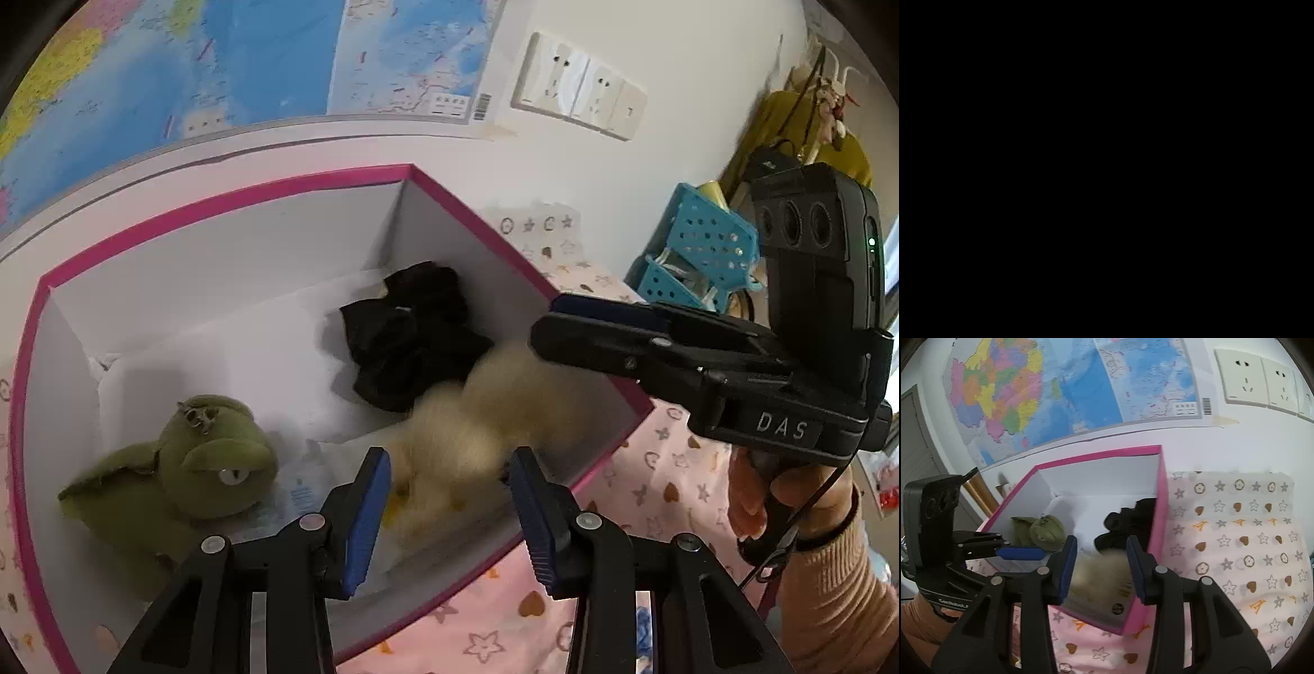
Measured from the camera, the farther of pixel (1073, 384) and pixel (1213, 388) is pixel (1073, 384).
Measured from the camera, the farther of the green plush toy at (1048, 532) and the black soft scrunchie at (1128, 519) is the green plush toy.
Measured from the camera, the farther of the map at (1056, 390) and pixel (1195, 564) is the map at (1056, 390).
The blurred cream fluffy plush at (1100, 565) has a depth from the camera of 0.218 meters.
